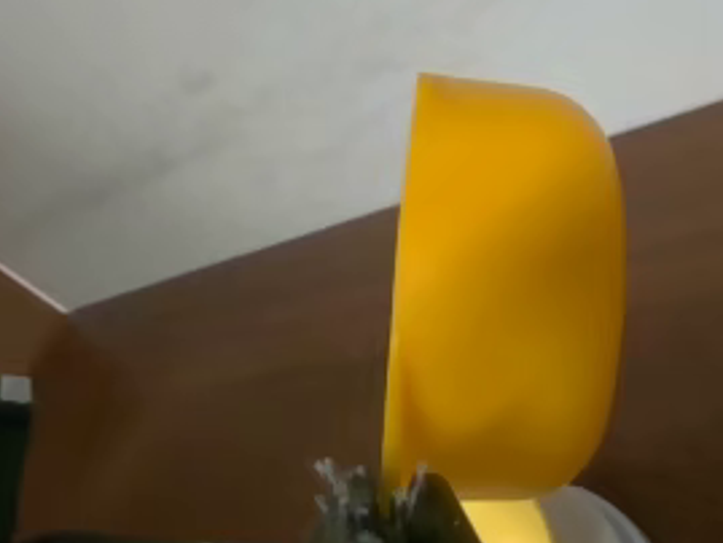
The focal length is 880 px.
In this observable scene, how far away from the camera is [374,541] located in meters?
0.078

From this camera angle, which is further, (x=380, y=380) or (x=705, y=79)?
(x=380, y=380)

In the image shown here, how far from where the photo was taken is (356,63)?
0.596m

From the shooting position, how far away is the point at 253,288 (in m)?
0.792

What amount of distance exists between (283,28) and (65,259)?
1.698 feet

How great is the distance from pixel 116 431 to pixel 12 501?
0.564 metres

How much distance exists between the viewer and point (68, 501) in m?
0.775

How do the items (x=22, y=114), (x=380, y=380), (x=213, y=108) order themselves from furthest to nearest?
(x=22, y=114) > (x=213, y=108) > (x=380, y=380)

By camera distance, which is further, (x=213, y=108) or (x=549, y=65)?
(x=213, y=108)

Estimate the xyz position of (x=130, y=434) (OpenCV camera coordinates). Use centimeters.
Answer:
(-19.8, 13.8, 77.7)

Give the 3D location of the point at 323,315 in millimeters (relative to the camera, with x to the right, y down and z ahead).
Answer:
(-28, 33, 678)

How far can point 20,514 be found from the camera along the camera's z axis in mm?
824

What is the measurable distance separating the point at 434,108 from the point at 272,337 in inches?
23.97

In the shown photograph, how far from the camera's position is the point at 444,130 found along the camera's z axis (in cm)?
11.2

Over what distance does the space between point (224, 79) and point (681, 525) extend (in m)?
0.453

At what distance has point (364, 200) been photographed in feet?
2.356

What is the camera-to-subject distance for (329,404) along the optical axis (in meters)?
0.597

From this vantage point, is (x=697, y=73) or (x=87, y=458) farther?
(x=87, y=458)

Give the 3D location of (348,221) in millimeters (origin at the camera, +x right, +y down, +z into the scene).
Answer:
(-11, -44, 747)

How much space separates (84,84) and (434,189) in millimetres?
682

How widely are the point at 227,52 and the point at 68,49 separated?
0.153 metres

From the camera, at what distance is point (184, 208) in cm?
82.9

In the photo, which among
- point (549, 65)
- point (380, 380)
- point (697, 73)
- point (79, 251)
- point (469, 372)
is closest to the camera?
point (469, 372)
